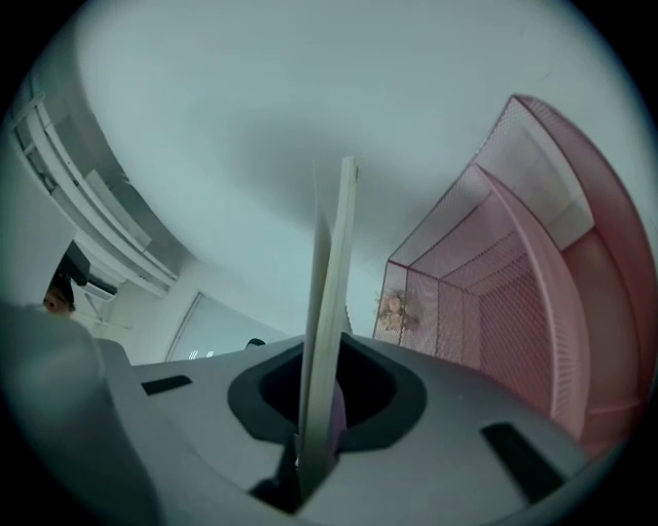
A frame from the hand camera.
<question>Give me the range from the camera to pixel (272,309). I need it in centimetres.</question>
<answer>Roughly 128.7 cm.</answer>
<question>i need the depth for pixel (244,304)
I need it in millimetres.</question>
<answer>Roughly 1260 mm.</answer>
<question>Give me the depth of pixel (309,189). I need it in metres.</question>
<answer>Roughly 0.299 m.</answer>
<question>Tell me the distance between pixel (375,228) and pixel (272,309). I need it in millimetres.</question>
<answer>Roughly 1236 mm.</answer>
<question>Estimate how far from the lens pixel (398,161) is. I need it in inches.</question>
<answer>Roughly 8.0 in.</answer>
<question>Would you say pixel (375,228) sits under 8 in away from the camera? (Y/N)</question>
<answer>N.</answer>
